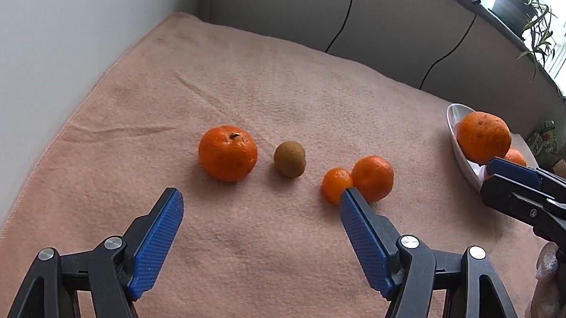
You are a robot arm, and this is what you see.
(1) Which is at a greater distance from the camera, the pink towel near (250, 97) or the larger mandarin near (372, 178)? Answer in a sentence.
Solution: That's the pink towel.
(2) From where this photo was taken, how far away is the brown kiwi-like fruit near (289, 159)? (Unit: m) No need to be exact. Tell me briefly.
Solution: 0.18 m or so.
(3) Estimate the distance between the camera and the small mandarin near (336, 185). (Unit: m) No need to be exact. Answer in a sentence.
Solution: It's roughly 0.18 m from the lens.
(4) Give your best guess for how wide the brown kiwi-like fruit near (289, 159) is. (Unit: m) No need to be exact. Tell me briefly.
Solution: 0.02 m or so.
